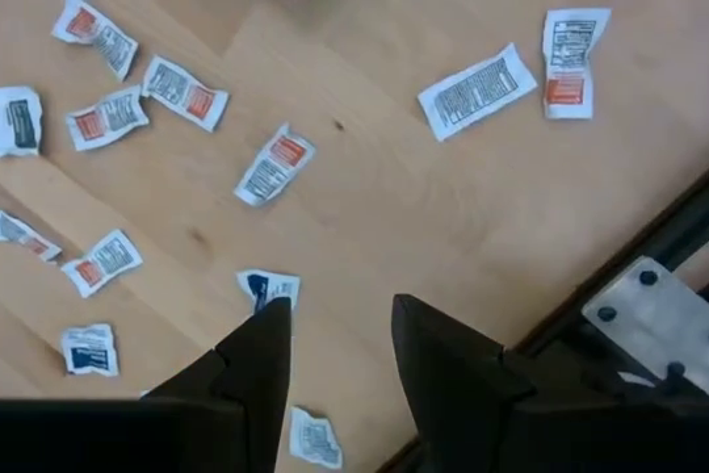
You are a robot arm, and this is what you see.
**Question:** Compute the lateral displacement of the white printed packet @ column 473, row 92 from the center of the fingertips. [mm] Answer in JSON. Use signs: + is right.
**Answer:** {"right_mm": 97}

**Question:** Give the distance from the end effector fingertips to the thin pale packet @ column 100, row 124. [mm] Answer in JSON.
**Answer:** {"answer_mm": 272}

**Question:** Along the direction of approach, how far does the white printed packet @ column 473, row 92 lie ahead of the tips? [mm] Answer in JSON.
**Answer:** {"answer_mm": 180}

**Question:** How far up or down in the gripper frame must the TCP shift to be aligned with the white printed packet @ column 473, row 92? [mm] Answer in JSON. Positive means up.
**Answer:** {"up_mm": 48}

